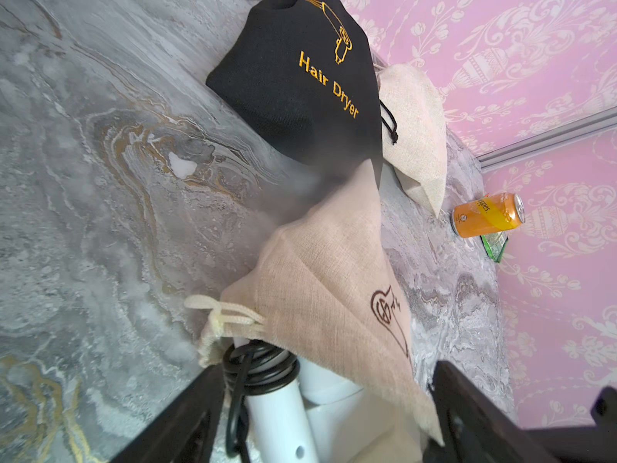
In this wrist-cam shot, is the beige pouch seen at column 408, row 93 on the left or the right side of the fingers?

Right.

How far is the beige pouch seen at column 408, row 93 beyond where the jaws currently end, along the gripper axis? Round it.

36 cm.

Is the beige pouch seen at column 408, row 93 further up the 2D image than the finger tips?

Yes.

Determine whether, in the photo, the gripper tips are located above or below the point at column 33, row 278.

Below.

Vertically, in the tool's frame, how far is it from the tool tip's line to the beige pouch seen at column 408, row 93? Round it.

Up: 8 cm.

